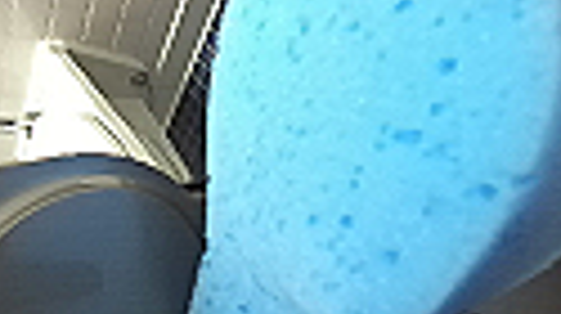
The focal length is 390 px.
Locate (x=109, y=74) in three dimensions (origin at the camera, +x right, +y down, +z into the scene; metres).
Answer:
(-0.448, -0.218, 1.045)

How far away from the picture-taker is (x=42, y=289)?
0.127 m

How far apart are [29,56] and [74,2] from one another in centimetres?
17.0

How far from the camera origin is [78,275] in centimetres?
13.6

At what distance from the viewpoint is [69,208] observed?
0.136m

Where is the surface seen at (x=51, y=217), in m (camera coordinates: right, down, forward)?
(-0.076, 0.020, 0.132)

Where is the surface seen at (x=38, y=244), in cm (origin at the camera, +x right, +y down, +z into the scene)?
(-7.8, 2.8, 12.8)

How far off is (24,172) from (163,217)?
5.1 cm

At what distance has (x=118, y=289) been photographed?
14.4 centimetres

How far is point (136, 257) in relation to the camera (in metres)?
0.149

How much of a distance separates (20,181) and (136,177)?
0.039m

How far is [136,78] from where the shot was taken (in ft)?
3.593

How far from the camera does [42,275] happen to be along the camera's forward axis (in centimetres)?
12.8

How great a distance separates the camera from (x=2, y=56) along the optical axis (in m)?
0.913

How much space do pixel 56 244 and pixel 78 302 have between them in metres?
0.022

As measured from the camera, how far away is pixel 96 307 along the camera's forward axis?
13.9 centimetres

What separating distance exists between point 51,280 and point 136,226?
3.3 cm
